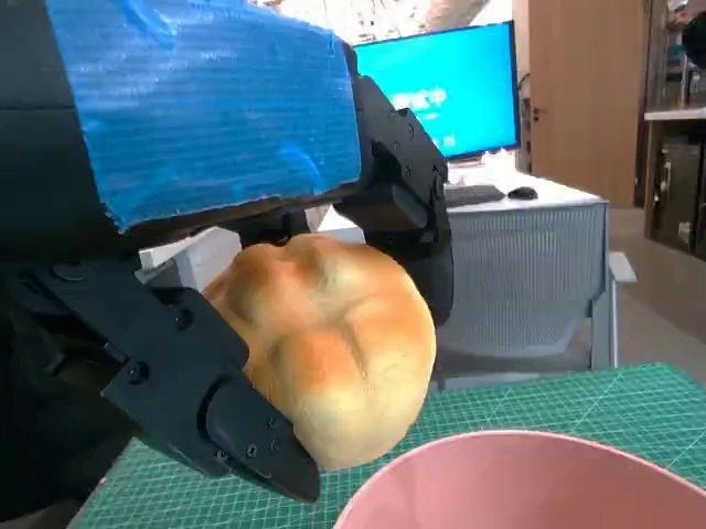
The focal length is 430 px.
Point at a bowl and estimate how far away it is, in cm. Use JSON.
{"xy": [483, 479], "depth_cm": 25.4}
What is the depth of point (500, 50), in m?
1.188
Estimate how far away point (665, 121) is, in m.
2.804
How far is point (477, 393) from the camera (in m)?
0.458
